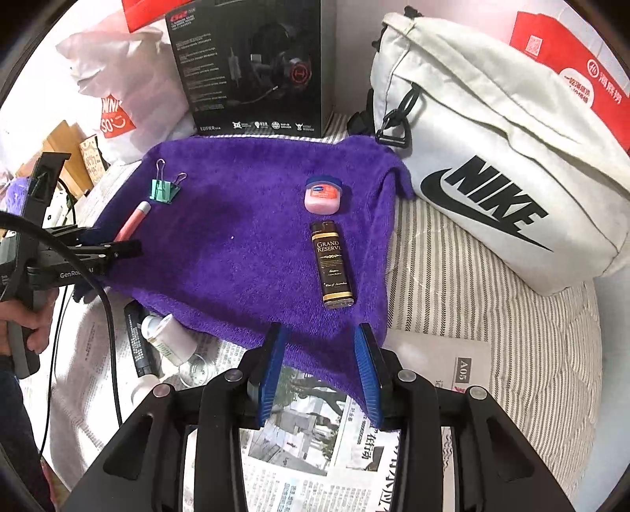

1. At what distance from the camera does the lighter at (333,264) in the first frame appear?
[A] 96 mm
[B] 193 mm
B
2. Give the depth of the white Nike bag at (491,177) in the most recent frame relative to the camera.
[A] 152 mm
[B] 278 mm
A
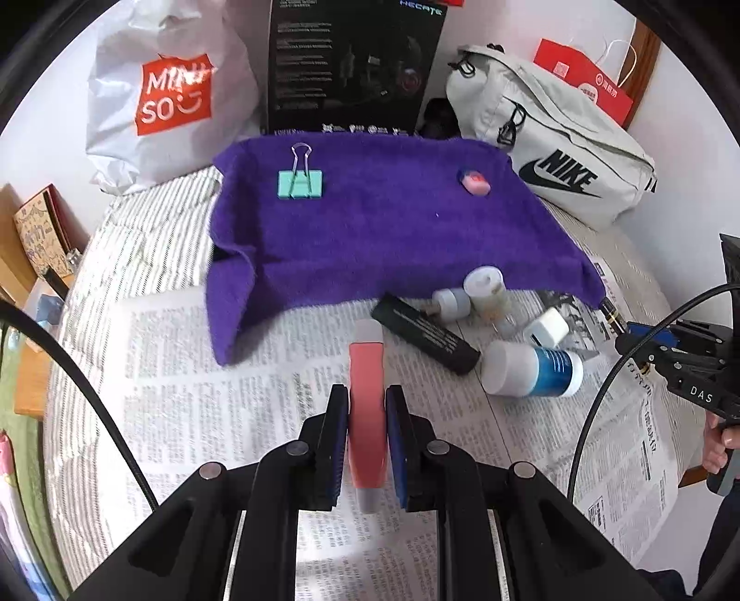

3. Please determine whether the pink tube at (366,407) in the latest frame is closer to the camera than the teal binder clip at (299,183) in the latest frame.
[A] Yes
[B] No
A
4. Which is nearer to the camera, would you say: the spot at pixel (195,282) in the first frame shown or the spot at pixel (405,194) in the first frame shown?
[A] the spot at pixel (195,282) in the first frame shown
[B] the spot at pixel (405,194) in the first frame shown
A
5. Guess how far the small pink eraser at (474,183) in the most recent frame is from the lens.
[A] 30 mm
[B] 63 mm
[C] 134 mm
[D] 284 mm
D
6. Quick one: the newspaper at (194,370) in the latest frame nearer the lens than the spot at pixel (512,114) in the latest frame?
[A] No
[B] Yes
B
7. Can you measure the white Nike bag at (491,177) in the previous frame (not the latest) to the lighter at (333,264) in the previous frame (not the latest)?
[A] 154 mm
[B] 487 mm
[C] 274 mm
A
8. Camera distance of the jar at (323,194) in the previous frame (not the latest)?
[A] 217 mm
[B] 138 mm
A
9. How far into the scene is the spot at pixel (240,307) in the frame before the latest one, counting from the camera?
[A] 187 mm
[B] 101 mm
A
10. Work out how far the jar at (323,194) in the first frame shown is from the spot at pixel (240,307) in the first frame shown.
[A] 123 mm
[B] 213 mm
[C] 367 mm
A
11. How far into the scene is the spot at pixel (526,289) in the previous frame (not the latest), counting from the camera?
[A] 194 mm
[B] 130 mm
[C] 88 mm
A
